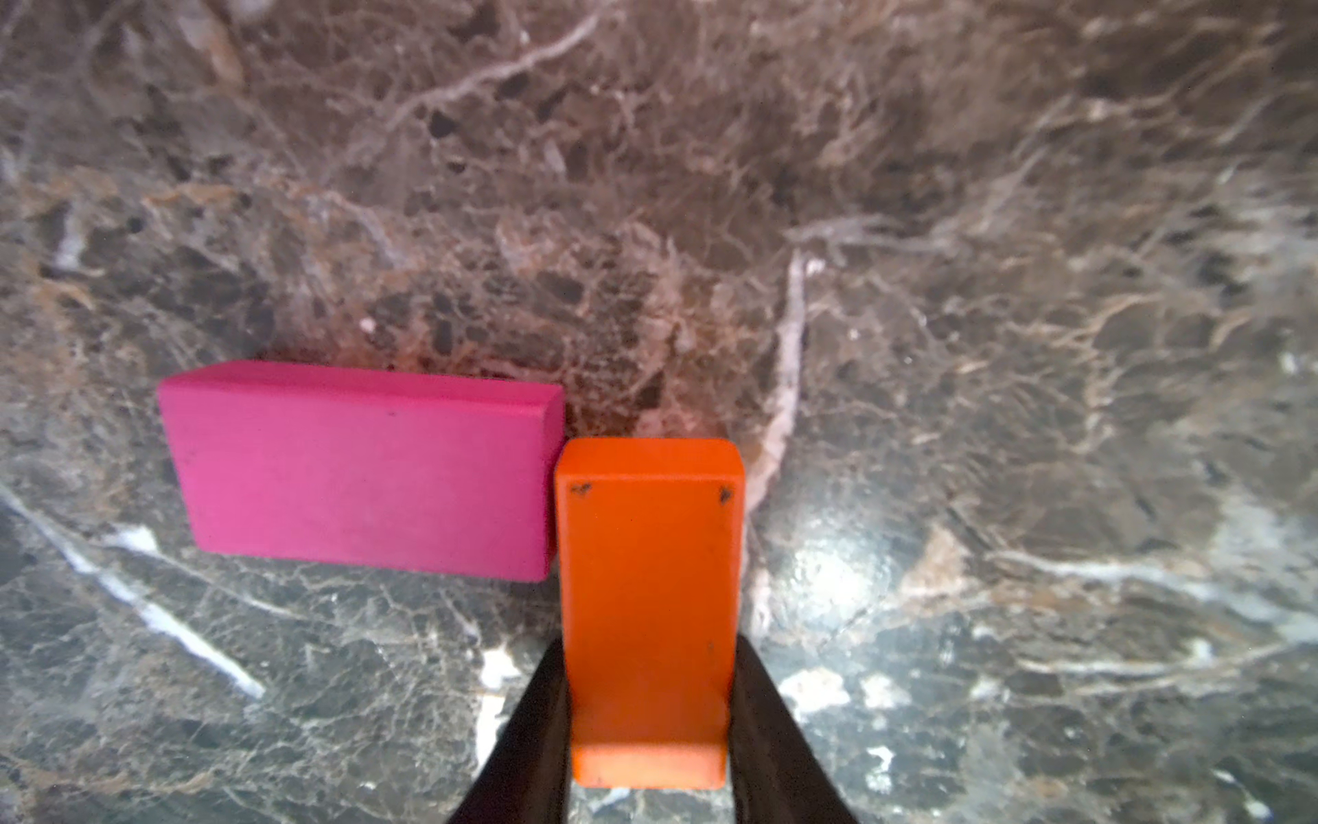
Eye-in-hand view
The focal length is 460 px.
Operator: Length of the orange block located at <652, 496>? Use m.
Robot: 0.062 meters.
Operator: How much distance separates the camera from the pink block located at <359, 467>? Use m.
Robot: 0.072 meters.
Operator: Distance of the orange block located at <652, 496> from the lens? Use m.
Robot: 0.070 meters.
Operator: Give your best guess for how wide the orange block located at <652, 496> is. Use m.
Robot: 0.028 meters.
